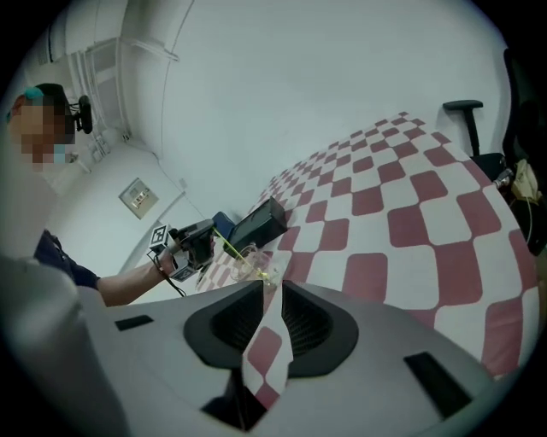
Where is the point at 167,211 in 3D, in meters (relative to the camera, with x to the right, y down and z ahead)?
(-1.768, -0.111, 1.803)

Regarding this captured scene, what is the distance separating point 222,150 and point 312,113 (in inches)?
33.25

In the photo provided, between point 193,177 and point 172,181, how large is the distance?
682mm

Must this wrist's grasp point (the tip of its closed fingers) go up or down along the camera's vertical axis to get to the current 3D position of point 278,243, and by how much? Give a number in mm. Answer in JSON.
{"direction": "down", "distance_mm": 27}

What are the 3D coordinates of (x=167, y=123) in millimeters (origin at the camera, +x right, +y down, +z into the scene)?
(-1217, -1090, 1029)

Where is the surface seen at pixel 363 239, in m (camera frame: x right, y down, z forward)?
(0.169, 0.040, 0.210)

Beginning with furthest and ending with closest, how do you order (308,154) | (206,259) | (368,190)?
(308,154), (206,259), (368,190)

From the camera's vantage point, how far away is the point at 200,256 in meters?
0.326

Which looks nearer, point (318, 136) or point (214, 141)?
point (318, 136)

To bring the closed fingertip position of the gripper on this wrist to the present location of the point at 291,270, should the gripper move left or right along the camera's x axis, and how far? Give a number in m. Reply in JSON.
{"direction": "right", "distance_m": 0.049}

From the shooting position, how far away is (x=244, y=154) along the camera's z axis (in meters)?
1.023

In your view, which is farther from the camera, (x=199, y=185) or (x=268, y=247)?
(x=199, y=185)

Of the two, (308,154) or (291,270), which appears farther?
(308,154)

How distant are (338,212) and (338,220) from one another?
0.086 feet

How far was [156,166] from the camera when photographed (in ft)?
5.647

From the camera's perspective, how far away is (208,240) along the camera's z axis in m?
0.352

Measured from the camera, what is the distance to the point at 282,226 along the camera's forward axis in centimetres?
39.8

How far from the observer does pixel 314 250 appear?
277 millimetres

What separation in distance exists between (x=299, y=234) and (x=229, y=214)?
6.003 feet

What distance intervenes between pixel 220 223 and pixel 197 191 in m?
0.718

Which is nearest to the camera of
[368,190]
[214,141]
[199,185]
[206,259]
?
[368,190]

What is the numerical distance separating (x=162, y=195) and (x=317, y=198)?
244.1 cm

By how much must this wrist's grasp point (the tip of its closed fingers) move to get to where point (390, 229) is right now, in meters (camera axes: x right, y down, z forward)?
(0.214, -0.033, 0.075)

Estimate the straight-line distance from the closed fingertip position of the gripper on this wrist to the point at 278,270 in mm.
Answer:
212

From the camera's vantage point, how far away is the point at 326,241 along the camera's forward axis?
0.271 m

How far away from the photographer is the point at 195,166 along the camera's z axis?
142.7 centimetres

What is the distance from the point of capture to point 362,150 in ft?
1.312
